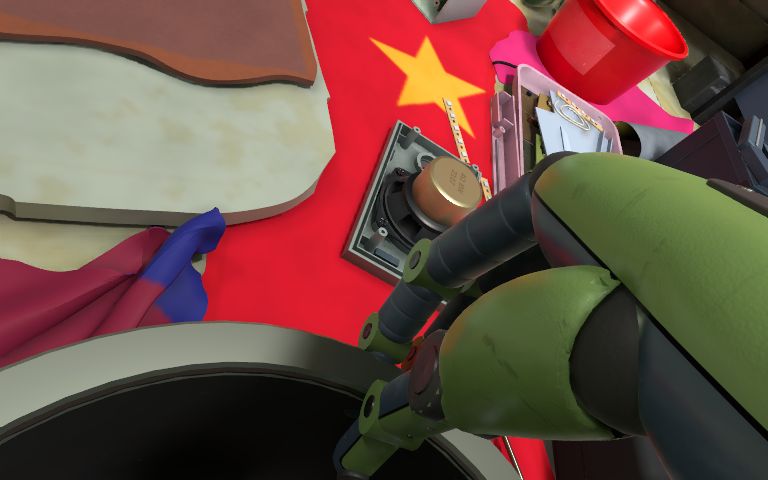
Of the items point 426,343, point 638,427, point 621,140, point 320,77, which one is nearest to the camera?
point 638,427

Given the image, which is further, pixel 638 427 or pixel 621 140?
pixel 621 140

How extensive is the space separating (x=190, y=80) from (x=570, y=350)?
367mm

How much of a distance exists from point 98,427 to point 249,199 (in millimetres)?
195

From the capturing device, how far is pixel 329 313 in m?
0.349

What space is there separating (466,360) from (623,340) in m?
0.032

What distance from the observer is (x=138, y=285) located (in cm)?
27.1

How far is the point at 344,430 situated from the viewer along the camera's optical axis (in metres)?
0.196

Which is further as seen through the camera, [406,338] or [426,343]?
[406,338]

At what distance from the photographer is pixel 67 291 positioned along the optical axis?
0.864ft

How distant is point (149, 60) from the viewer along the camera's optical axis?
1.191 ft

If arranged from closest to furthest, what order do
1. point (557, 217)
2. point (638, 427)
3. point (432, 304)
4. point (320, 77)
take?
1. point (638, 427)
2. point (557, 217)
3. point (432, 304)
4. point (320, 77)

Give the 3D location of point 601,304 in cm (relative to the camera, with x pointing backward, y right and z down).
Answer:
(-7.9, 3.2, 1.0)

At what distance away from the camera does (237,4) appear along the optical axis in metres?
0.436

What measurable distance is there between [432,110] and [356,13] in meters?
0.133

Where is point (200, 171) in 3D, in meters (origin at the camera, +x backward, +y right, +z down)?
(-0.334, -0.114, -0.043)

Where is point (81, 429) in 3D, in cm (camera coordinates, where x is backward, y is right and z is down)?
(-15.5, -8.8, 5.5)

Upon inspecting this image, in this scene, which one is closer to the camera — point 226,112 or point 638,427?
point 638,427

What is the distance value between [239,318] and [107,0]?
24.4cm

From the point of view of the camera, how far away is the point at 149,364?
0.468 ft

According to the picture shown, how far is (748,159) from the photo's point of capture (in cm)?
54.9

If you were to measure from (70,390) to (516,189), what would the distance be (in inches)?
4.72

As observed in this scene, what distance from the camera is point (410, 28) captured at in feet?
1.952
